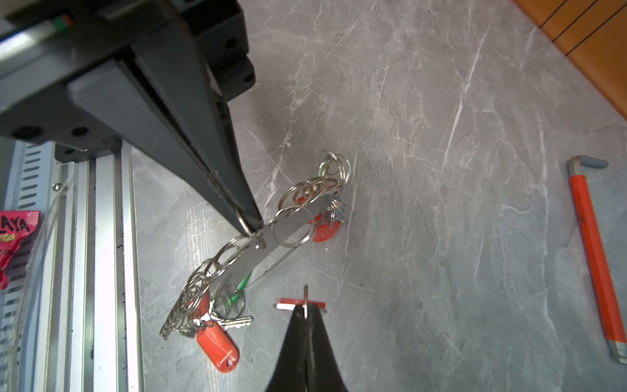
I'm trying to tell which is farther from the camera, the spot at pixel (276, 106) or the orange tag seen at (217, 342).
The spot at pixel (276, 106).
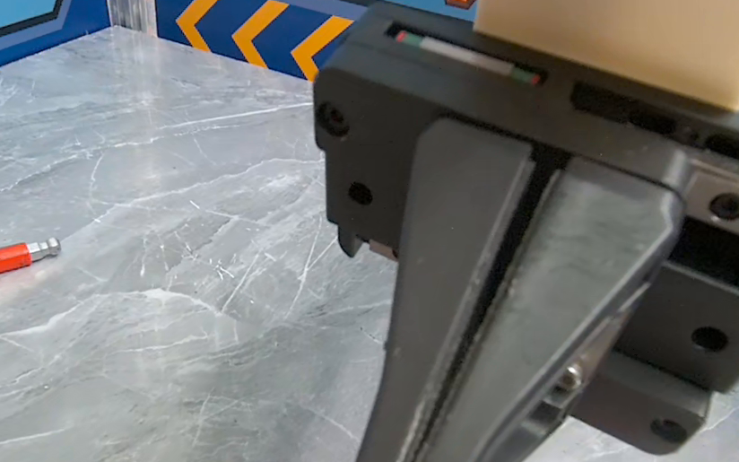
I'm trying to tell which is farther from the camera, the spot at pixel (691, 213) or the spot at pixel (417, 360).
The spot at pixel (691, 213).
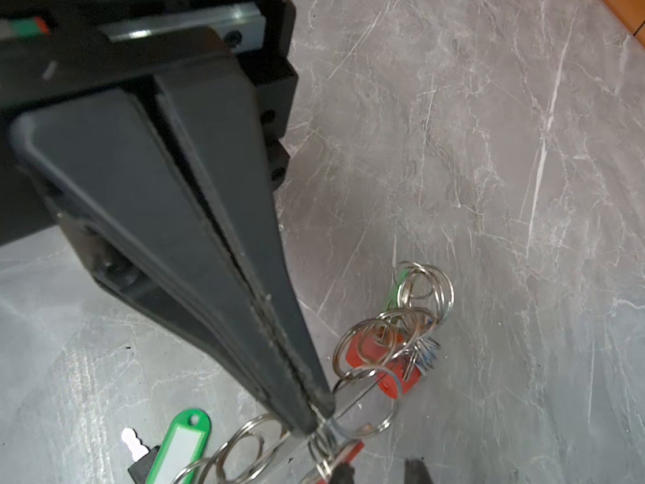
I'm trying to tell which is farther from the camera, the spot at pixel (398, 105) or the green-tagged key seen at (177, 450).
The spot at pixel (398, 105).
